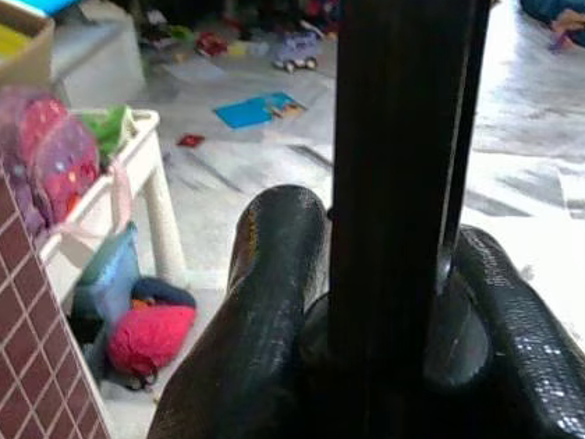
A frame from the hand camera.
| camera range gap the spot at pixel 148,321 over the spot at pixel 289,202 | 96.4 cm |
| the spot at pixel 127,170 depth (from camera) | 94.8 cm |
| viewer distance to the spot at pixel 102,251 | 105.3 cm |
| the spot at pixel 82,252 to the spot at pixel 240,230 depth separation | 73.2 cm |
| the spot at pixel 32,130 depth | 77.3 cm |
